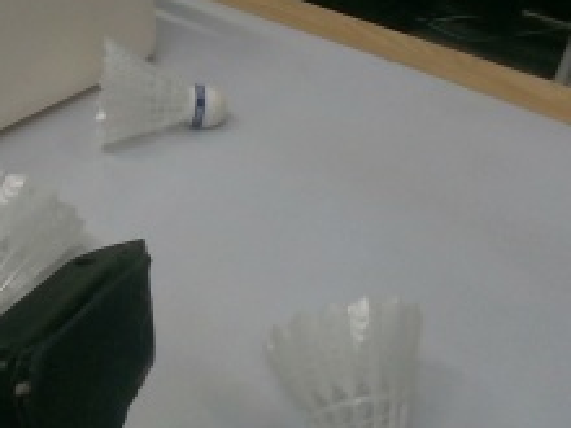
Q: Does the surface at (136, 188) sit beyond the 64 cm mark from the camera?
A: no
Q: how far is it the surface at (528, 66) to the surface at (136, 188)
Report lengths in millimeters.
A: 1746
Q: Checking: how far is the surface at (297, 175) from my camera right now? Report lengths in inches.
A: 13.7
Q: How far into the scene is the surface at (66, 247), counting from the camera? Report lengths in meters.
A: 0.278
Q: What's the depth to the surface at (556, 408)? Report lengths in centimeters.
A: 23.4
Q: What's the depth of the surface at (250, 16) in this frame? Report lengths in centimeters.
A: 51.4
